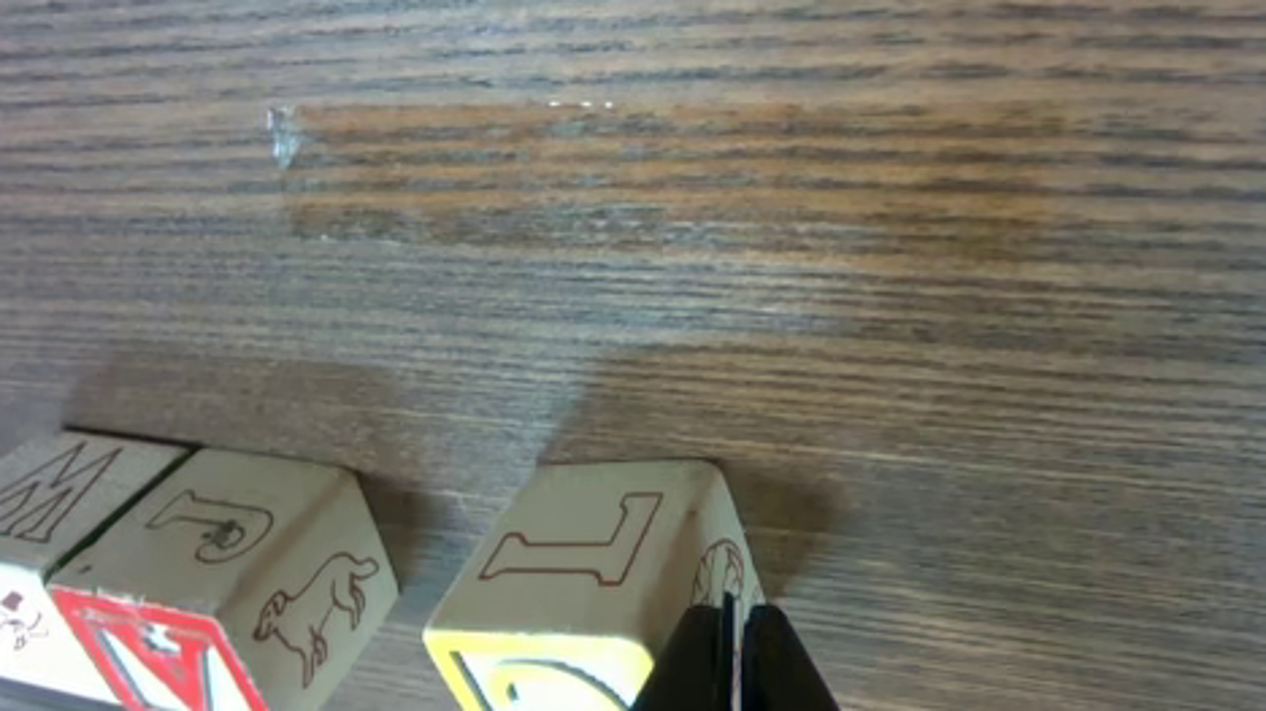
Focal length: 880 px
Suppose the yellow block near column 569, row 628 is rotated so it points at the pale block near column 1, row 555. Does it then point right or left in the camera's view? left
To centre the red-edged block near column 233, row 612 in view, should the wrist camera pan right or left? left
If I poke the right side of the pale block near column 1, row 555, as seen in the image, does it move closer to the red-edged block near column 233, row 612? no
